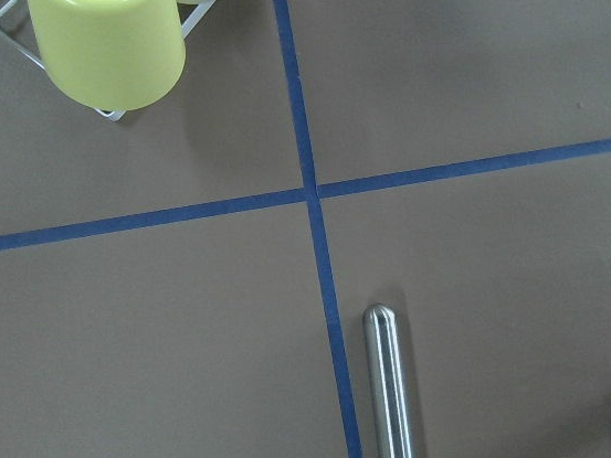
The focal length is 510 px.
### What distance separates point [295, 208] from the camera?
0.361 m

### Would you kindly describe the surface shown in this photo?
It is a flat grey surface crossed by blue lines.

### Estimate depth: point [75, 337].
0.353 m

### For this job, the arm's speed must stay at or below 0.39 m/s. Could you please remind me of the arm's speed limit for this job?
The arm's speed limit for this job is 0.39 m/s.

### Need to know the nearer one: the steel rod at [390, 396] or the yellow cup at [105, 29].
the yellow cup

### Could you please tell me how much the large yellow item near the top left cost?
I'm sorry, but I can't tell its price from the photo.

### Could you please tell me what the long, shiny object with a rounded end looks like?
A metal rod or handle

